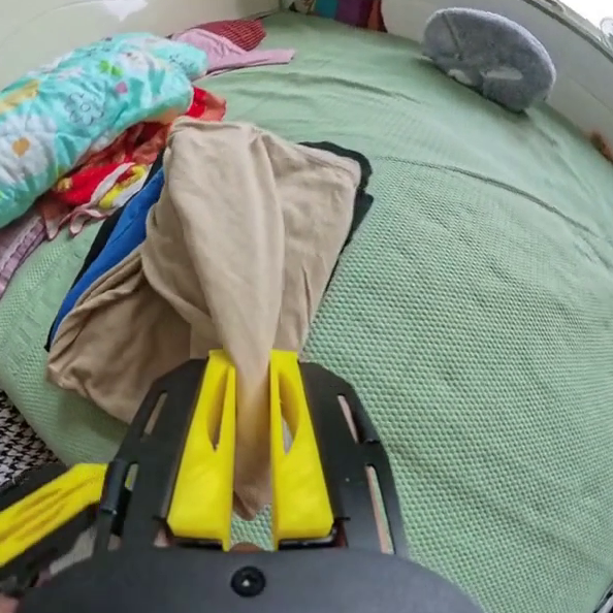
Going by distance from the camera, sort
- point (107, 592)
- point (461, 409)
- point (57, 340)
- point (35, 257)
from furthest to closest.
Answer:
1. point (35, 257)
2. point (461, 409)
3. point (57, 340)
4. point (107, 592)

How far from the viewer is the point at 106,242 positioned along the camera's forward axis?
0.915 ft

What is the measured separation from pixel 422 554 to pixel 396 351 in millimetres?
212

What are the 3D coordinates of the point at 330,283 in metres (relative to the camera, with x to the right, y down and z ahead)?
(0.027, -0.026, 0.319)

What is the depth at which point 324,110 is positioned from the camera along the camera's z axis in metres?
0.52

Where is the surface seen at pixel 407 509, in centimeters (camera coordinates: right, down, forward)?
(10.5, 18.5, 22.3)

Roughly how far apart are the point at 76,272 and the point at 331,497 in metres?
0.44

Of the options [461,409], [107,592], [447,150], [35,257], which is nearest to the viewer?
[107,592]

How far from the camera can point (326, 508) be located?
0.06 m

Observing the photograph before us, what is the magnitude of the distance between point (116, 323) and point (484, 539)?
435 mm

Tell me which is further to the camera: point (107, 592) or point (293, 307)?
point (293, 307)

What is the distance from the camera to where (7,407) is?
0.32 meters

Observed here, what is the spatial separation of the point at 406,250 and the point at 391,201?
8.5 cm

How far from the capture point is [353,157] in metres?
0.35

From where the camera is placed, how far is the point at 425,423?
0.868 feet

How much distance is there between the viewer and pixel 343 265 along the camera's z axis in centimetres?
33.0

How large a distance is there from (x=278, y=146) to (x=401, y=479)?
1.222 feet

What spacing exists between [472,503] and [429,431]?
0.10 m

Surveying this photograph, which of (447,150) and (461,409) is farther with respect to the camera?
(447,150)

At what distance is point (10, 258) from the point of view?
0.31m

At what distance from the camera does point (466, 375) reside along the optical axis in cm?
28.9

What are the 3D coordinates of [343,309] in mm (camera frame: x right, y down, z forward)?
(39, 2, 309)

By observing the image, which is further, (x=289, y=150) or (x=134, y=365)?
(x=289, y=150)
